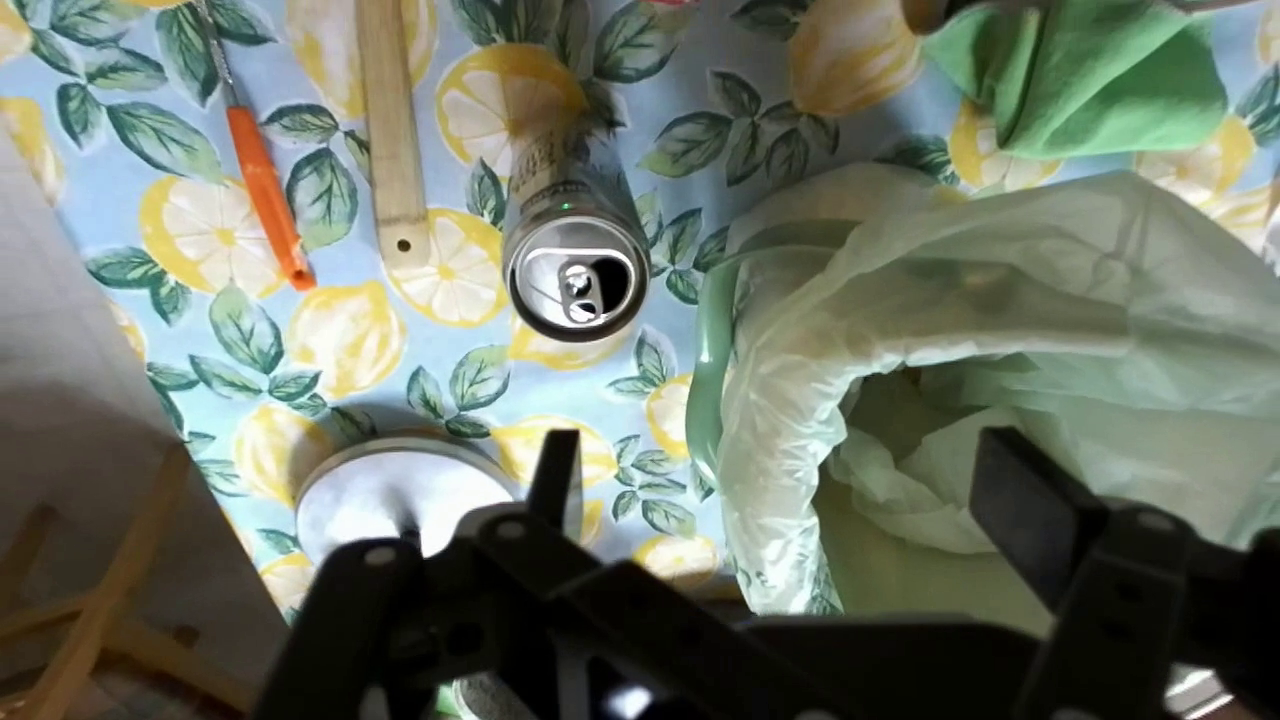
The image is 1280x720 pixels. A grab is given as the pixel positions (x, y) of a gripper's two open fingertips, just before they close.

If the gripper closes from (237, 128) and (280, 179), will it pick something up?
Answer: No

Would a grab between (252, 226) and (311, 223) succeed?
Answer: Yes

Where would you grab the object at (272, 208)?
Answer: [[238, 205], [310, 200]]

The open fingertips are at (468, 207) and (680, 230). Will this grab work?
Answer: Yes

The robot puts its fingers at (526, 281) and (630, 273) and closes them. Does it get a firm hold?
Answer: No

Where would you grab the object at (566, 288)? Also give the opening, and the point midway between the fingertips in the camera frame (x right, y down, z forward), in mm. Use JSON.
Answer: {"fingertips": [[479, 252], [669, 237]], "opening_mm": 77, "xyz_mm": [-28, -49, 296]}

